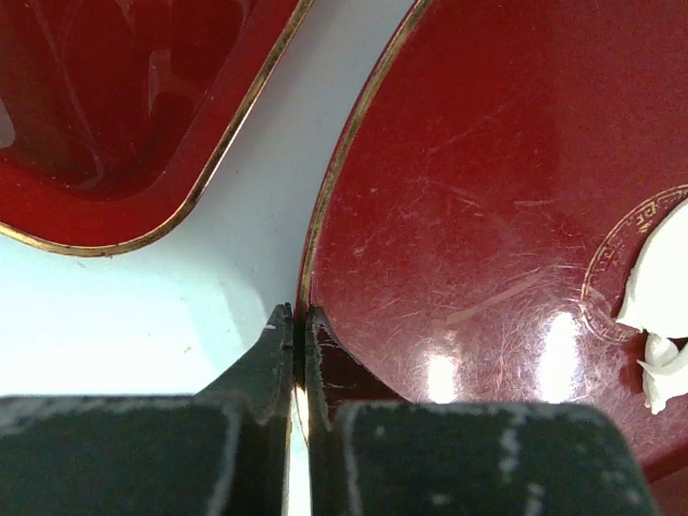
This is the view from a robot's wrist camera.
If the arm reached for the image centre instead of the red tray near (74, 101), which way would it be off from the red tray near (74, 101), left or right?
right

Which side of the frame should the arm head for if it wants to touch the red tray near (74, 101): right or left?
left

